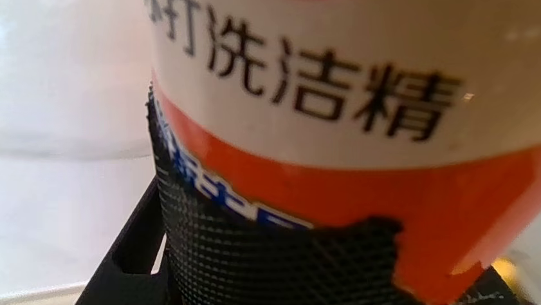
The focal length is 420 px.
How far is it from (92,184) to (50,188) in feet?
0.128

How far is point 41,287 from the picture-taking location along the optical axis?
0.482 meters

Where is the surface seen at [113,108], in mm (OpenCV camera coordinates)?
(-138, -38, 363)

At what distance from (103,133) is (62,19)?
0.354 feet

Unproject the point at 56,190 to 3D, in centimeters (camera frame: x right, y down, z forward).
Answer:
(-21.2, 3.8, 40.1)

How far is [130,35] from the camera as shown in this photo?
32.9 centimetres

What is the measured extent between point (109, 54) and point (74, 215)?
0.191 metres

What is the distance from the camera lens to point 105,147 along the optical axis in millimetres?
387

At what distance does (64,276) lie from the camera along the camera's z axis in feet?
1.586

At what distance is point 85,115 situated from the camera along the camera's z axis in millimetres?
359

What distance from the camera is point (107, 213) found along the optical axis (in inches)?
17.33

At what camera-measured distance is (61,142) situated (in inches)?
14.48

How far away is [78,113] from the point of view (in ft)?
1.167

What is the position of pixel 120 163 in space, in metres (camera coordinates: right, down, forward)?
(-0.147, 0.011, 0.403)

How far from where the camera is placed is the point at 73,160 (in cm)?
38.4

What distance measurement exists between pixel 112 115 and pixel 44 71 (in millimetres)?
66

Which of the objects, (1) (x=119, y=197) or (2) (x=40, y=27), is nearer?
(2) (x=40, y=27)

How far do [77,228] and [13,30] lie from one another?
22.4 cm

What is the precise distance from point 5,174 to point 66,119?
3.33 inches
